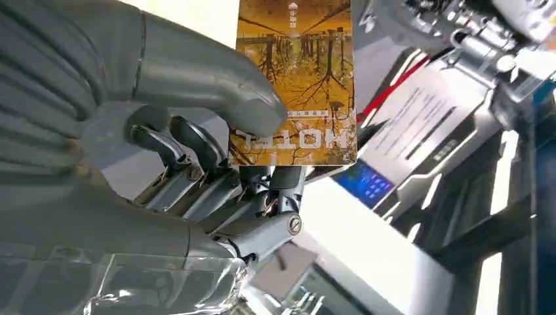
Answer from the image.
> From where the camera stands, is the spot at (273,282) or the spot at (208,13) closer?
spot at (208,13)
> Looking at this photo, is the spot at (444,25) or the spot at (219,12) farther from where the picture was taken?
spot at (444,25)
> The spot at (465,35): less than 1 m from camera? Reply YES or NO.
NO
